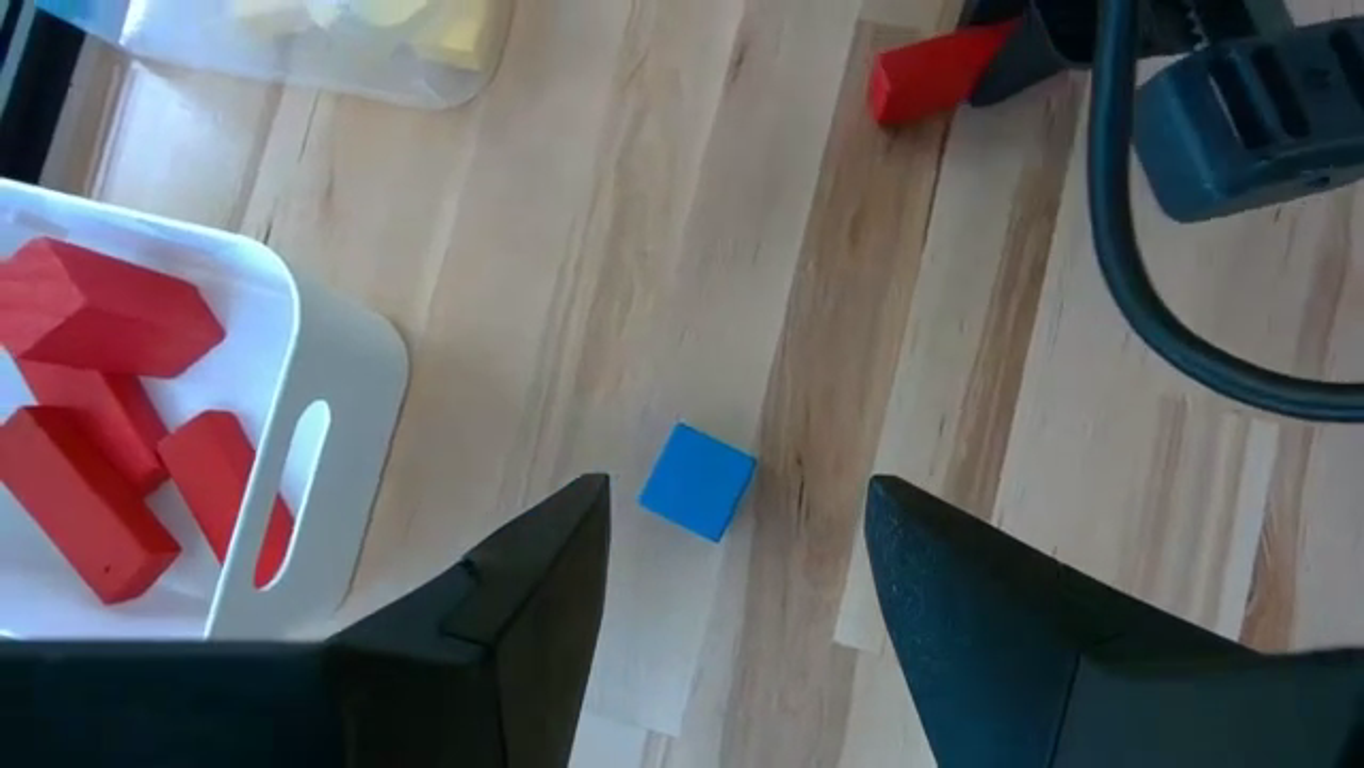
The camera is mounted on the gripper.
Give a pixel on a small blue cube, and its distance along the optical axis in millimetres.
(x=697, y=481), 227 millimeters

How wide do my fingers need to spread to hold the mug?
This photo doesn't show any mug.

